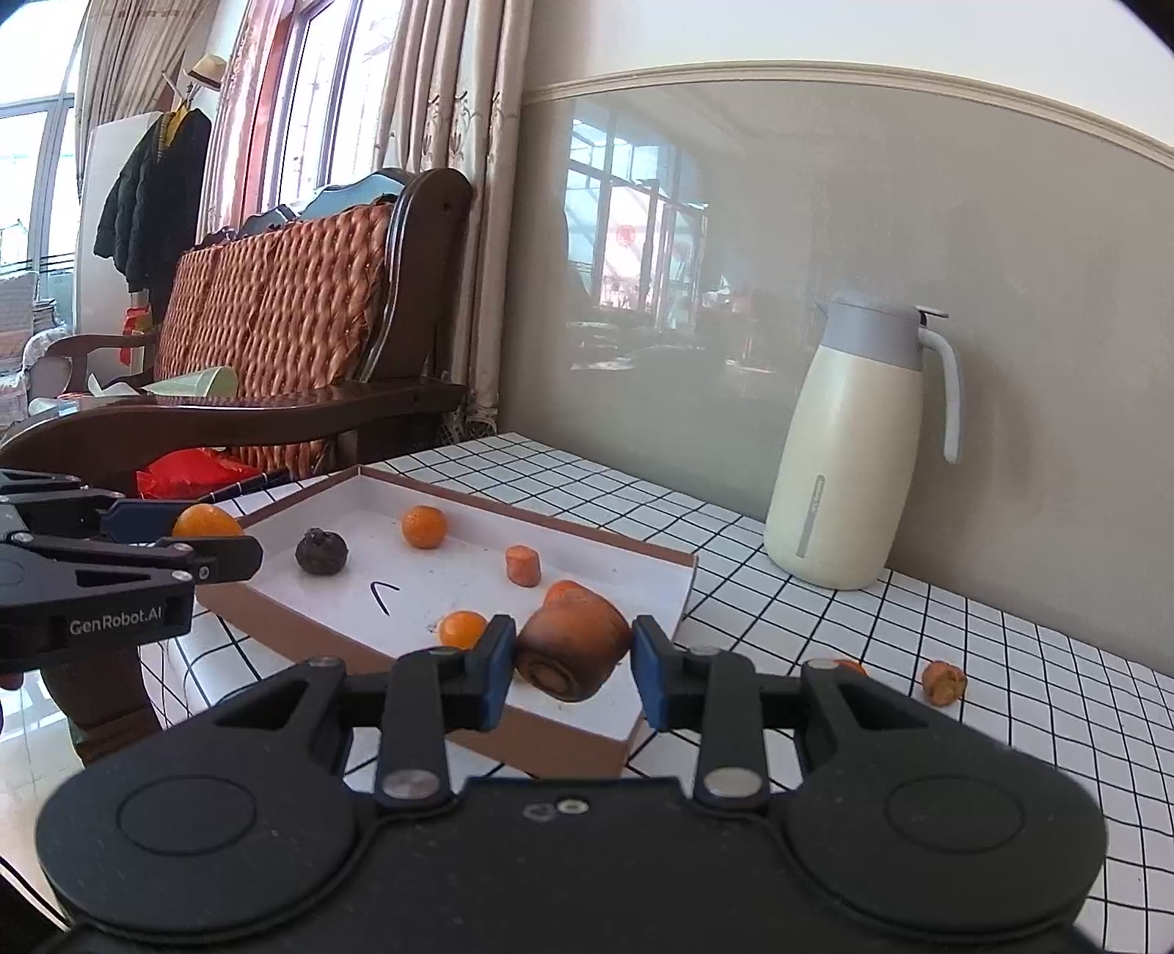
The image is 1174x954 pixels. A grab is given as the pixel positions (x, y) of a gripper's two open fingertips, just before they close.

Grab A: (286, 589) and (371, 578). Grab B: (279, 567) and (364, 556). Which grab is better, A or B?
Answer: B

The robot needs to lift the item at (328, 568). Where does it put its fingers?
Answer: [[291, 569], [353, 556]]

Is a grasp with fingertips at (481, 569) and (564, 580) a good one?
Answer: Yes

